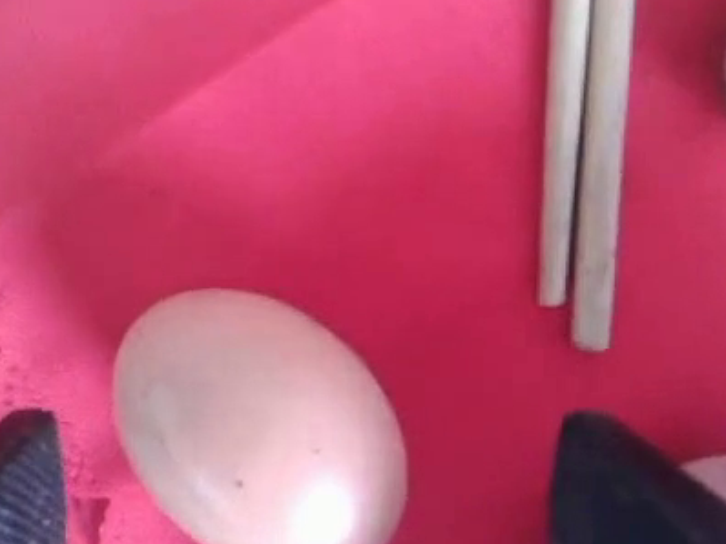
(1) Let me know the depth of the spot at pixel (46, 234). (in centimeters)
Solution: Measured from the camera, the spot at pixel (46, 234) is 16.5 cm away.
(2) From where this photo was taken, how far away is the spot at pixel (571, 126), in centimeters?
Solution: In this image, the depth of the spot at pixel (571, 126) is roughly 16.2 cm.
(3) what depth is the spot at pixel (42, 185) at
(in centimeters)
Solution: From the lens, the spot at pixel (42, 185) is about 16.2 cm away.
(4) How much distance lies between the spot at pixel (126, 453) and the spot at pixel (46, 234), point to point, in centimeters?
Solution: As the crow flies, the spot at pixel (126, 453) to the spot at pixel (46, 234) is 4.3 cm.
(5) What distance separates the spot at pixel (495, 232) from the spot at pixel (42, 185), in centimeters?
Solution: Measured in 3D, the distance from the spot at pixel (495, 232) to the spot at pixel (42, 185) is 8.5 cm.
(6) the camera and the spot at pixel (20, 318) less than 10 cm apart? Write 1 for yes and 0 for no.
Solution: 0
